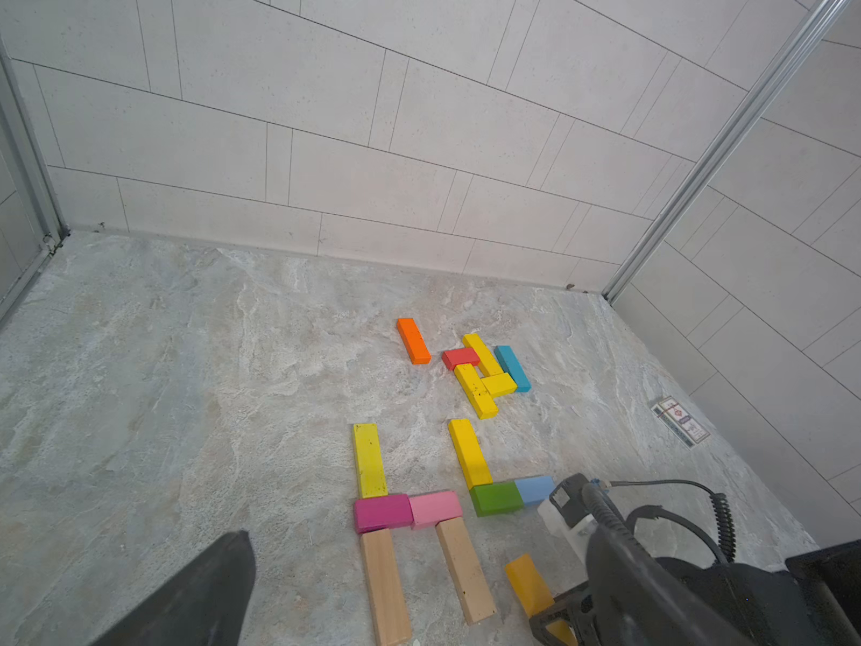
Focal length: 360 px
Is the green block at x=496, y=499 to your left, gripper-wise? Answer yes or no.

no

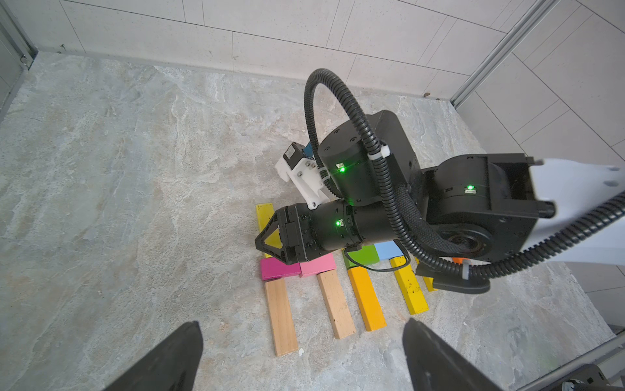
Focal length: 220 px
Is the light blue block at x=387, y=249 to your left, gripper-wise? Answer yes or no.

no

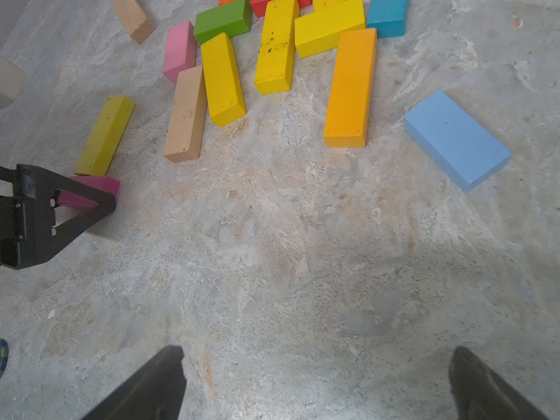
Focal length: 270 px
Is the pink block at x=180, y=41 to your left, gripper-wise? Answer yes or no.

yes

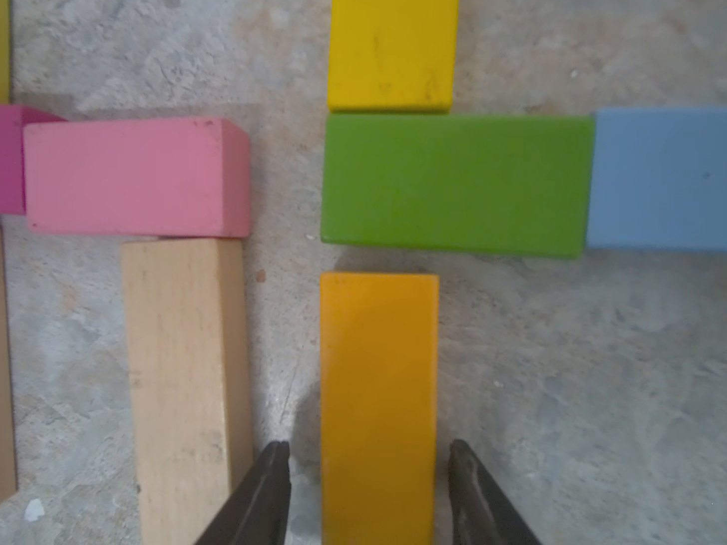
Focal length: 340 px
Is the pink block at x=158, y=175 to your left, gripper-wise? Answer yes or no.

yes

